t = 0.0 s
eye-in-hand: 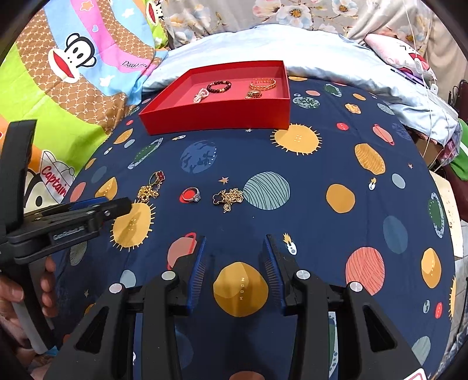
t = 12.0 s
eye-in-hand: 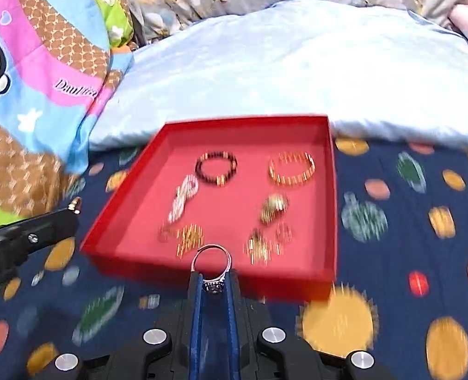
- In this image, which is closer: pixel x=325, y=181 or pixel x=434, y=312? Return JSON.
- {"estimate": "pixel x=434, y=312"}
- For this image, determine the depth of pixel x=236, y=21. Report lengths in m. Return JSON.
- {"estimate_m": 0.928}
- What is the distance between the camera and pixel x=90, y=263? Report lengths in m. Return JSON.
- {"estimate_m": 0.303}
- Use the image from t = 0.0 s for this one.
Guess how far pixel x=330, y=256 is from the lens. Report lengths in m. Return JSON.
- {"estimate_m": 0.138}
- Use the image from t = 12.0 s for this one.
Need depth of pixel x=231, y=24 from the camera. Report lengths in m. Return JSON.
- {"estimate_m": 0.913}
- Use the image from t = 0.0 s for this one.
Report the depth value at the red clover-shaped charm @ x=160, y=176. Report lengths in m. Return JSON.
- {"estimate_m": 0.223}
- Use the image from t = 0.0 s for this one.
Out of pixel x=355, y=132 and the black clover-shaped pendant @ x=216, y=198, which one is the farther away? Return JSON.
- {"estimate": "pixel x=355, y=132"}
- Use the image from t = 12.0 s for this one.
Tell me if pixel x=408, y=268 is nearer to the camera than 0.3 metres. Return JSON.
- {"estimate": true}
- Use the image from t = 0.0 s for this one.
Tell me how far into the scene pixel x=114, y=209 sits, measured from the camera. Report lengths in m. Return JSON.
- {"estimate_m": 0.151}
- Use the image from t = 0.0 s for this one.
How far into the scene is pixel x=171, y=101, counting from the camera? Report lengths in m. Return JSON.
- {"estimate_m": 0.335}
